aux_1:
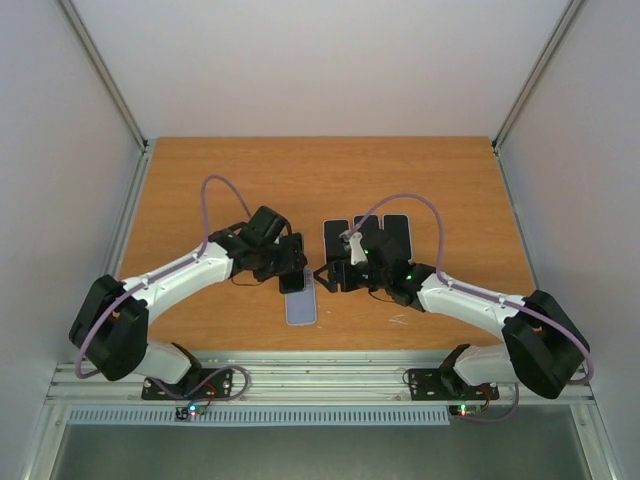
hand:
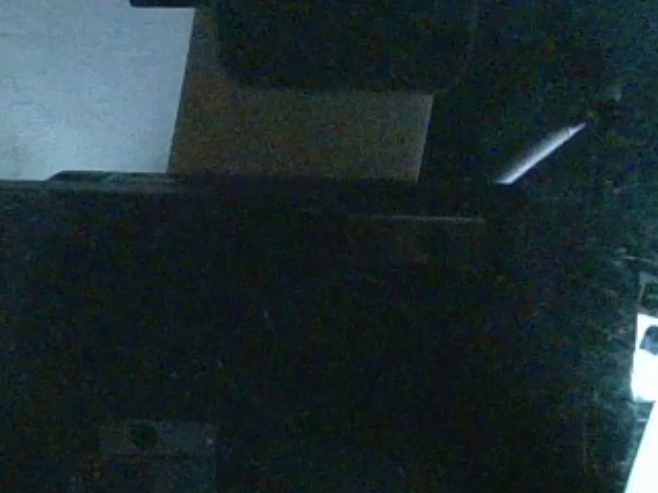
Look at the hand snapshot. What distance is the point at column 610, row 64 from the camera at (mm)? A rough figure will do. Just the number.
70
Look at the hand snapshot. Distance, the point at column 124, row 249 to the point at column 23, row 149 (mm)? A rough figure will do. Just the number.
13
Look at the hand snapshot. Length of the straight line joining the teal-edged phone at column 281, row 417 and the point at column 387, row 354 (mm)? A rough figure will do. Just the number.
12
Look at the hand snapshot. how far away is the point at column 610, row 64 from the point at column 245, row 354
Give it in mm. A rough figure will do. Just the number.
41
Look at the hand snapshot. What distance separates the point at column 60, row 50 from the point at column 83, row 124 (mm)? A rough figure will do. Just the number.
7
